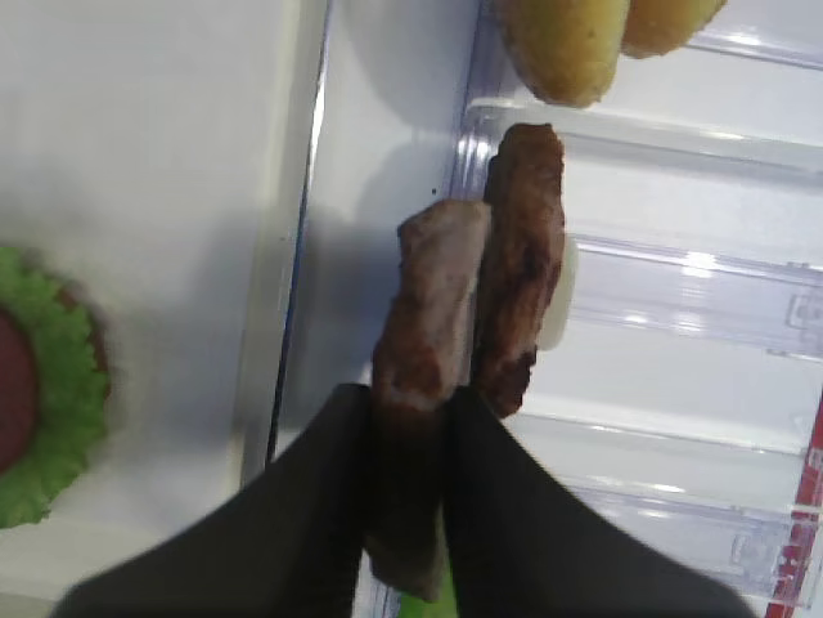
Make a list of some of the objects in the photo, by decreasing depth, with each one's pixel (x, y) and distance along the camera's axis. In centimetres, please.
clear plastic container: [678, 399], 26.1 cm
white tray: [153, 152], 24.2 cm
green lettuce: [73, 390], 23.7 cm
dark red round food: [18, 372], 22.9 cm
yellow bread roll: [653, 27], 17.1 cm
yellow bread roll: [566, 52], 15.7 cm

